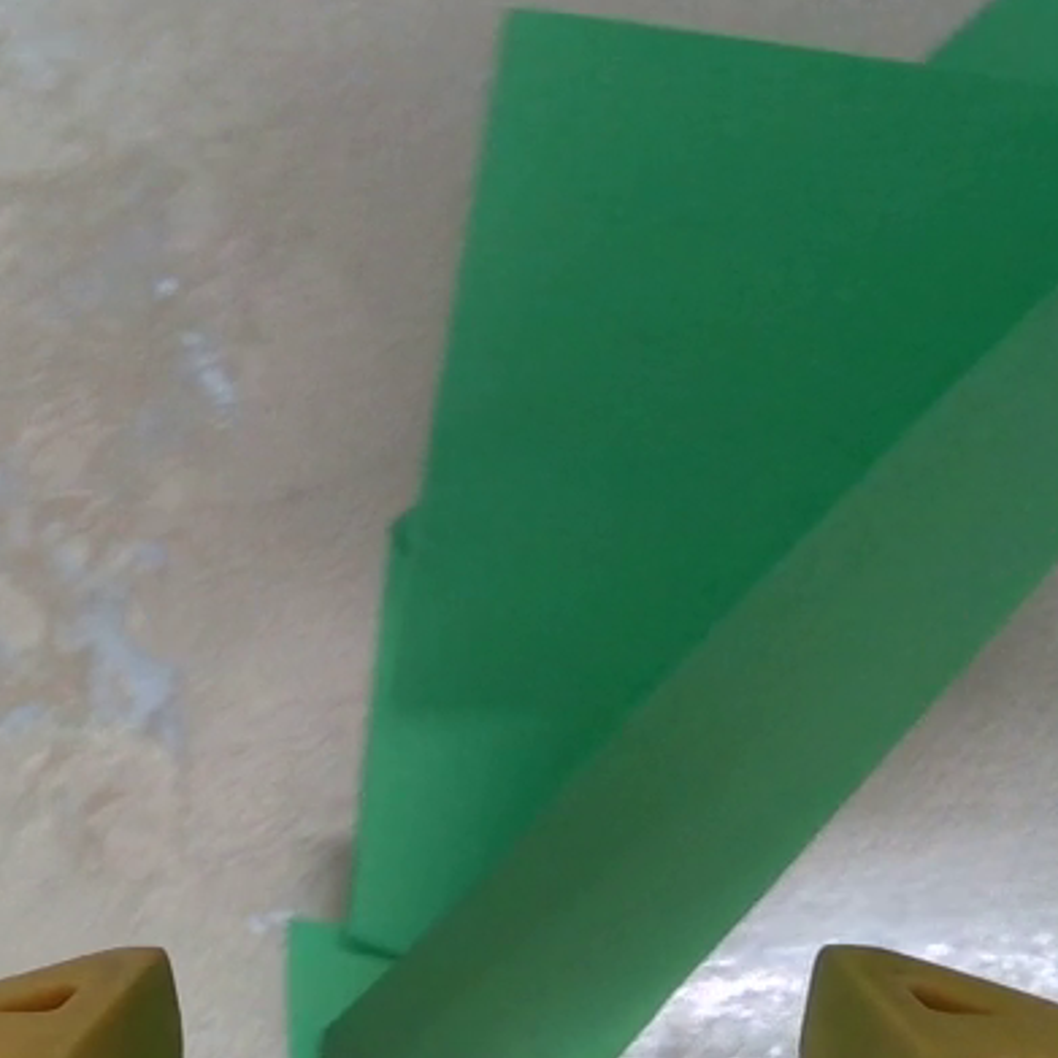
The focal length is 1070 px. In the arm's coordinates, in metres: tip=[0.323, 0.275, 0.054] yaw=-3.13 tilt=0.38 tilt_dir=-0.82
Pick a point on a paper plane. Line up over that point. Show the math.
Paper plane: at (710, 515)
Where the gripper would land: (571, 847)
Error right in the image ≈ 0.015 m
Error up in the image ≈ 0.039 m
Image right, in the arm's axes = (cos(yaw), sin(yaw)) = (cos(-3.13), sin(-3.13)) = (-1.000, -0.012)
Image up, in the arm's axes = (-sin(yaw), cos(yaw)) = (0.012, -1.000)
Move = error right × image right + error up × image up = 0.015 × (-1.000, -0.012) + 0.039 × (0.012, -1.000) = (-0.015, -0.039) m
Target = tip + move = (0.323, 0.275) + (-0.015, -0.039) = (0.308, 0.236) m
Length of the move = √((-0.015)² + (-0.039)²) = 0.042 m
Lined up already (within 0.02 m)? 0.042 ≥ 0.02, so no
